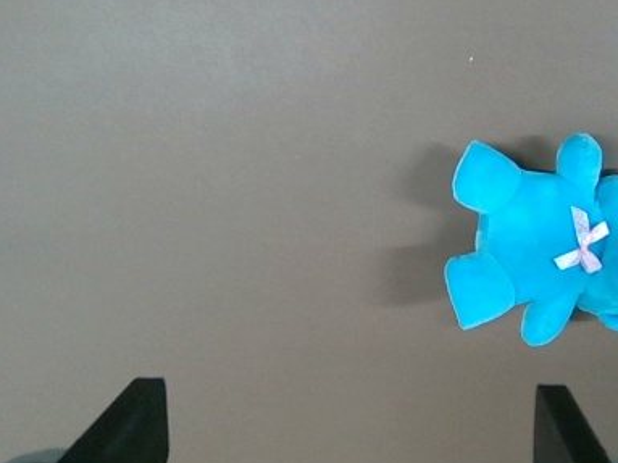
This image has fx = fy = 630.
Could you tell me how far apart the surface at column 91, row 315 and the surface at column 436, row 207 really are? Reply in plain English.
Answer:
It comes to 0.333 metres.
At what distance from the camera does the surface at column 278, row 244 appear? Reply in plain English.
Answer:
It's 0.567 metres away.
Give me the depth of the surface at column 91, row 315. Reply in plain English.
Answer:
Depth: 0.613 metres.
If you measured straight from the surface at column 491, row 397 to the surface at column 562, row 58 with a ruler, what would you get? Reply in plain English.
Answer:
They're about 0.308 metres apart.
